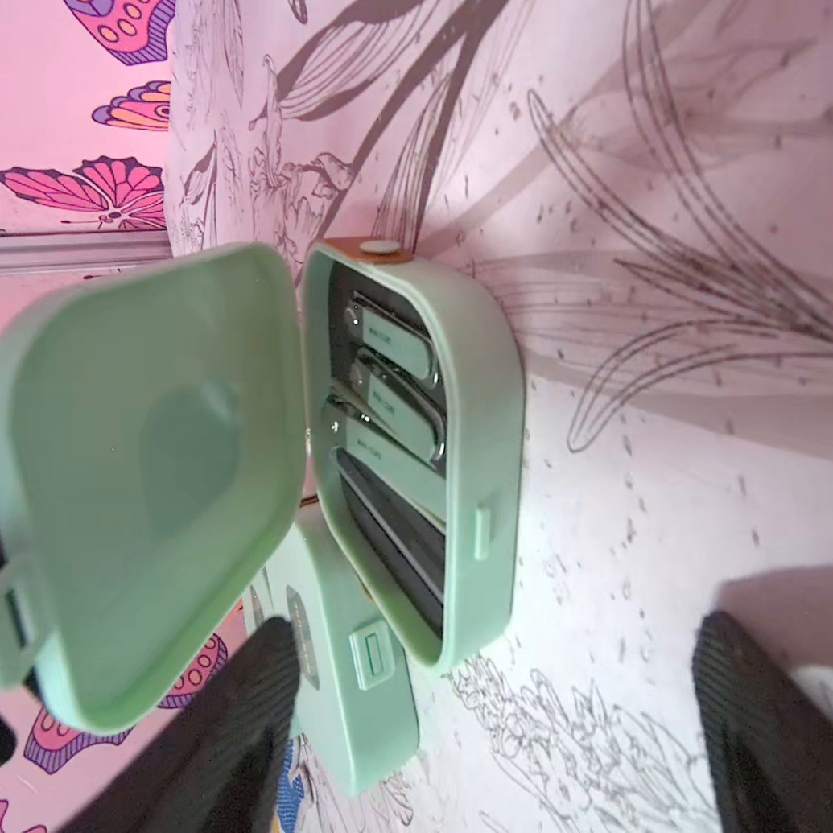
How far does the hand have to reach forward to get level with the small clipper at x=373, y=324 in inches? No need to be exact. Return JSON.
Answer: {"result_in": 3}
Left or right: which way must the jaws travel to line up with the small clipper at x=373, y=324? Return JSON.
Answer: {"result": "left"}
